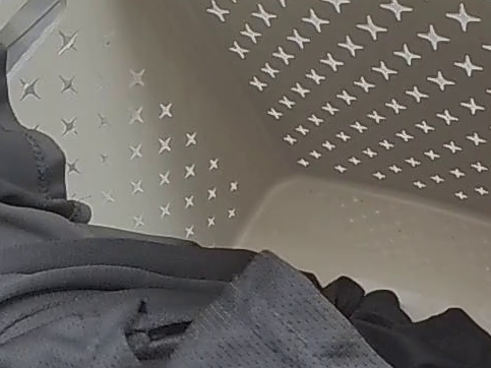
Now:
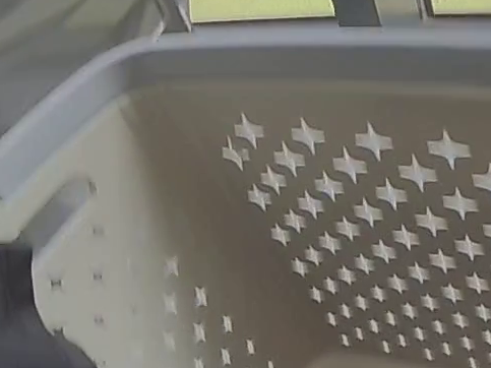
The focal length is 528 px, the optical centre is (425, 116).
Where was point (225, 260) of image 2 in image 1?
[189, 77]
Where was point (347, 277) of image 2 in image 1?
[300, 93]
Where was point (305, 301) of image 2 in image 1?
[265, 120]
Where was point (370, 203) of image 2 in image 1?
[317, 14]
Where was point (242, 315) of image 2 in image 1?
[206, 132]
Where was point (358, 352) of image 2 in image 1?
[315, 174]
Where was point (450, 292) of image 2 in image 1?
[394, 107]
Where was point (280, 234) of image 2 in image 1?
[238, 48]
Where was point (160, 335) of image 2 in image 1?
[127, 146]
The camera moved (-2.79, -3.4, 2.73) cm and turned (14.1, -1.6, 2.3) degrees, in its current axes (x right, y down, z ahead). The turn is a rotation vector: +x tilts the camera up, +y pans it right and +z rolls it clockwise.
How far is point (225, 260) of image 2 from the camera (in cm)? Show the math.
Match in image 1: (189, 77)
Lens distortion: too large to triangulate
Depth ~ 37.2 cm
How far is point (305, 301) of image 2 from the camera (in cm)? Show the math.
Match in image 1: (265, 120)
Lens distortion: too large to triangulate
Depth ~ 43.0 cm
